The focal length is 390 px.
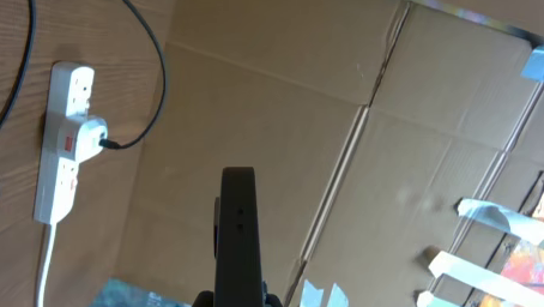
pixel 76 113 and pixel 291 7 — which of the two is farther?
pixel 291 7

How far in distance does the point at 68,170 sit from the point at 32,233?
0.098 m

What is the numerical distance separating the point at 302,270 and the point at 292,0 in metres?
0.604

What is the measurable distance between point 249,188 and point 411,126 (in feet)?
2.647

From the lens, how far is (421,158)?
2.838 feet

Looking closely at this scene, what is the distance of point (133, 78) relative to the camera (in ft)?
2.258

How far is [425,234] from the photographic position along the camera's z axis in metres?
0.907

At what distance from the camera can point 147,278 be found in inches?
37.53

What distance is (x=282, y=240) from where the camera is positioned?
0.918 metres

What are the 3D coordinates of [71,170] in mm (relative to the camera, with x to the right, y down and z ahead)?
(-262, 23, 488)

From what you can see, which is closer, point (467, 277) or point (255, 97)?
point (255, 97)

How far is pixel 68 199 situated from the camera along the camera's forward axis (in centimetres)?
50.5

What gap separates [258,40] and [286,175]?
0.975 feet

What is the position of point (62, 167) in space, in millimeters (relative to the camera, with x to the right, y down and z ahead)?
(-258, 17, 461)

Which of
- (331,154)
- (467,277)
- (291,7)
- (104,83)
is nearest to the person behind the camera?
(104,83)

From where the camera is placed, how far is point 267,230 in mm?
913

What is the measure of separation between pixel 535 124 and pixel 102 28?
84.2 centimetres

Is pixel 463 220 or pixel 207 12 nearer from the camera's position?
pixel 207 12

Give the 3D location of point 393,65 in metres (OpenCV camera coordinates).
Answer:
(0.246, -0.179, 0.823)

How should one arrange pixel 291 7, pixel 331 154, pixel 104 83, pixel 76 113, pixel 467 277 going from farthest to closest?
pixel 467 277 → pixel 331 154 → pixel 291 7 → pixel 104 83 → pixel 76 113

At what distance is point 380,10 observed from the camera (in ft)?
2.629

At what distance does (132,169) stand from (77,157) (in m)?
0.416

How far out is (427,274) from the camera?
36.62 inches
